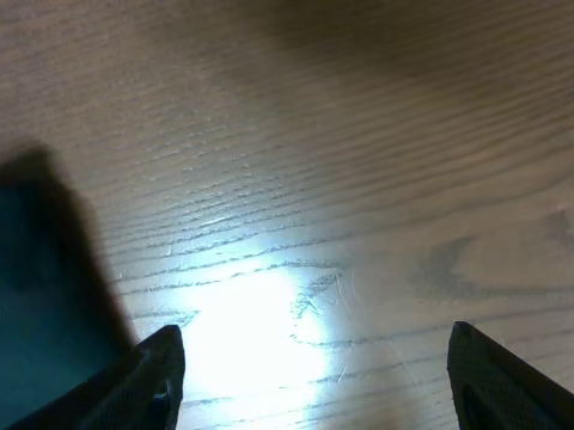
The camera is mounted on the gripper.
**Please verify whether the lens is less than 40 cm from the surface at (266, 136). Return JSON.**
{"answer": true}

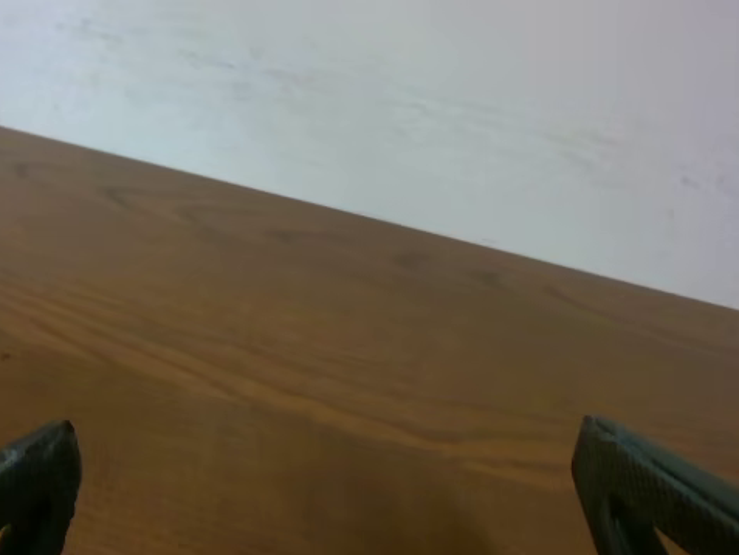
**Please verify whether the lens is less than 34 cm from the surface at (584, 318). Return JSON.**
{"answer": false}

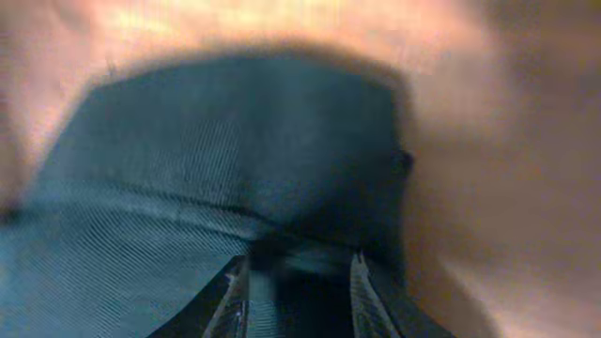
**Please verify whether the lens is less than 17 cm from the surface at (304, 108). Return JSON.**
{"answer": true}

